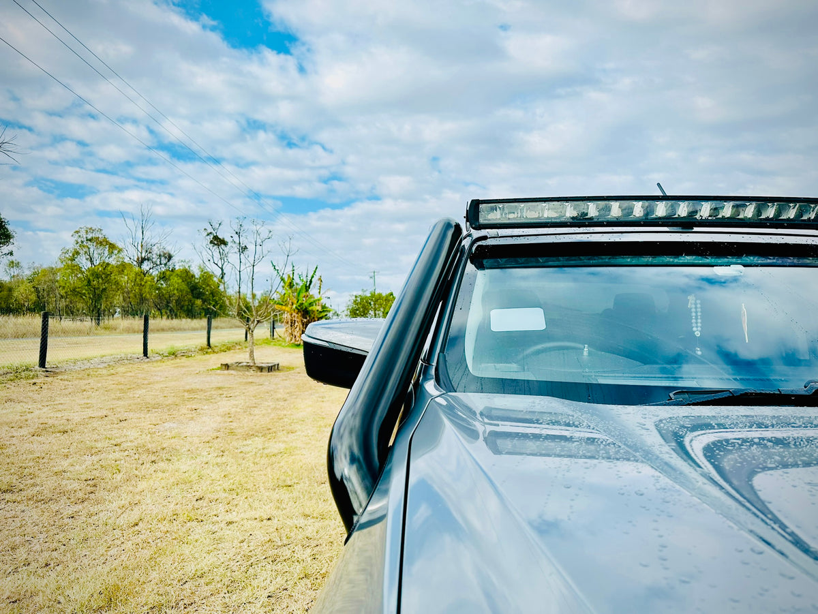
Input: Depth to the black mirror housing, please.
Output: 1.9m
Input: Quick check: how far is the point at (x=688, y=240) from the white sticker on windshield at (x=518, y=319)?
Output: 0.6m
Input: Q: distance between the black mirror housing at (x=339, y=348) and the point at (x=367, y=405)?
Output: 0.5m
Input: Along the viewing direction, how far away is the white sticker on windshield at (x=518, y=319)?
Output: 1.9m
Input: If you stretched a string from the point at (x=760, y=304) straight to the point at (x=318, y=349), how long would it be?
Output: 1.4m
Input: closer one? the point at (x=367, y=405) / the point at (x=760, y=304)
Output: the point at (x=367, y=405)
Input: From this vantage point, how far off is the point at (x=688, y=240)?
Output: 1.9m
